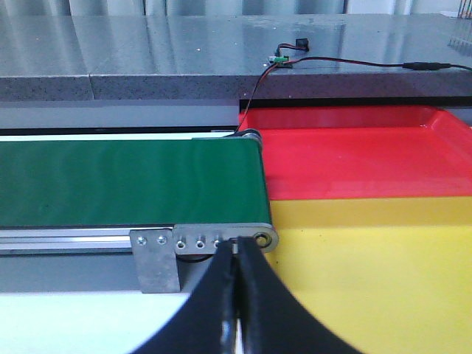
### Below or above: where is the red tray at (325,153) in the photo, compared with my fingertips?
above

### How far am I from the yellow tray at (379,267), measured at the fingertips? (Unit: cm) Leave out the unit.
26

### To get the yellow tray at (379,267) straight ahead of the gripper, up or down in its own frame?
down

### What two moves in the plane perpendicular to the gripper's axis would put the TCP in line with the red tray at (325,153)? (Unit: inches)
right 5 / down 4

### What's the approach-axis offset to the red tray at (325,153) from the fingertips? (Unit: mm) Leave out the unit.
399

